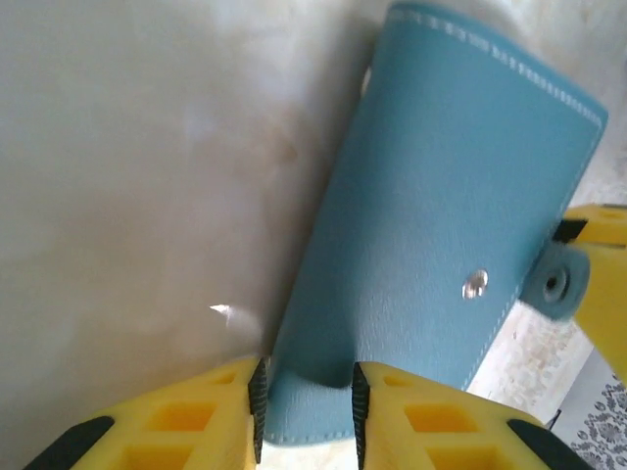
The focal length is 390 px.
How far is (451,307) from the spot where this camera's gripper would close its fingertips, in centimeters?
3.9

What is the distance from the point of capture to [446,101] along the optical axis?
0.07 metres

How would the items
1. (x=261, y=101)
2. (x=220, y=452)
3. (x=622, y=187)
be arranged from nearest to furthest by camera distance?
(x=220, y=452)
(x=261, y=101)
(x=622, y=187)

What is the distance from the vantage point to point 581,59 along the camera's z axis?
160 millimetres

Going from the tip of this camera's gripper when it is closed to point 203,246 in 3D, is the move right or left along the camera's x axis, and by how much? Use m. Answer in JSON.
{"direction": "left", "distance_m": 0.022}

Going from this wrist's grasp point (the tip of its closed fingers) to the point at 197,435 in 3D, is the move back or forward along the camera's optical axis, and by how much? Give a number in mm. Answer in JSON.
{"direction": "back", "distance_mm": 35}

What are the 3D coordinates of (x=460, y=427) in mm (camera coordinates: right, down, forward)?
(27, 33, 67)

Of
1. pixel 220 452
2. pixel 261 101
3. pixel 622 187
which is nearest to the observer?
pixel 220 452

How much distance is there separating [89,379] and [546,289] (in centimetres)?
12.4

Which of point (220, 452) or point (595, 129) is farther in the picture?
point (595, 129)

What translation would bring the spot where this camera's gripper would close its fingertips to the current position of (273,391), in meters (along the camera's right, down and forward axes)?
(-0.009, 0.003, 0.001)

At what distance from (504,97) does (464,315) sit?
55 millimetres

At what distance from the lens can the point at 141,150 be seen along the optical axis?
0.07 m

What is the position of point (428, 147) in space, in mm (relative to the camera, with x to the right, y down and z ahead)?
(22, -17, 71)

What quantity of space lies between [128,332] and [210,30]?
5.8 cm

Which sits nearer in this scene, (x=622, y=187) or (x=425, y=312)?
(x=425, y=312)

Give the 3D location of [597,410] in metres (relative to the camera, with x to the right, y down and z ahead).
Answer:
(0.486, 0.289, 0.638)

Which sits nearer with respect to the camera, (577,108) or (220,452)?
(220,452)

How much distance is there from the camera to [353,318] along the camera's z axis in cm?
8.3

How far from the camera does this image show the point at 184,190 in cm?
7.2

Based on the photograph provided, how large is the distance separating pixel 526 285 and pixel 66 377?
0.405ft

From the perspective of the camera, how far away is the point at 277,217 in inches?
3.51

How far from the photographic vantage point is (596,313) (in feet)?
0.36

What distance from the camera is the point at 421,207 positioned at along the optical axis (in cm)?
7.6

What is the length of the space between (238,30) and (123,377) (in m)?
0.07

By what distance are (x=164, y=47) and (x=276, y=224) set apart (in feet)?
0.14

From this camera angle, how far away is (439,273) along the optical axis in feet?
0.28
